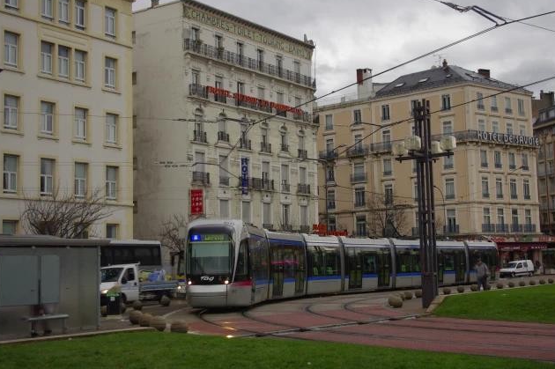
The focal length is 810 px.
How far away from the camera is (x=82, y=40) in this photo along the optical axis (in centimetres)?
4746

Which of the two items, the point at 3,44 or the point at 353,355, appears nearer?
the point at 353,355

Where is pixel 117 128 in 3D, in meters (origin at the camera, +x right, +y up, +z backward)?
(-9.77, 3.45, -49.39)

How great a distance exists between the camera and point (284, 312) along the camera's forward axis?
26093 mm

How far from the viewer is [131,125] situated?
50192 millimetres

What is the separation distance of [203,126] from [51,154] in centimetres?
1404

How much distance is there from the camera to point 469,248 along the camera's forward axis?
4966cm

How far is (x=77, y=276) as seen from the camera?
17900mm

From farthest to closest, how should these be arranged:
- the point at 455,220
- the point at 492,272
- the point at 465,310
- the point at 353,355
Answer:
1. the point at 455,220
2. the point at 492,272
3. the point at 465,310
4. the point at 353,355

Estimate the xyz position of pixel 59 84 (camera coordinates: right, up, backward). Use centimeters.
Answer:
(-1239, 566, -4598)

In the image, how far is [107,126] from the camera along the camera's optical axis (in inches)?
1928

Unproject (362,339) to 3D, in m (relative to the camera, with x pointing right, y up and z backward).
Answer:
(1.79, -3.27, -17.01)

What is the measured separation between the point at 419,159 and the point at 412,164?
53.3 m

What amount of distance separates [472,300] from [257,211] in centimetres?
3602

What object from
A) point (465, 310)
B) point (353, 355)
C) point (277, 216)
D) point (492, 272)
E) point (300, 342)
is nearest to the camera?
point (353, 355)

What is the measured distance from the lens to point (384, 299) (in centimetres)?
3239

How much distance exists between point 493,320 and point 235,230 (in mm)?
8918

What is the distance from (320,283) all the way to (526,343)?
20515 mm

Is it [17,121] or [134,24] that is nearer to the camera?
[17,121]

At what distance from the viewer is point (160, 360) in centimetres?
1205

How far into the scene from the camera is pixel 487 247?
2054 inches

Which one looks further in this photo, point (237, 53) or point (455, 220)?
point (455, 220)

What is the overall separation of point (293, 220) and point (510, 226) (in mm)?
25875
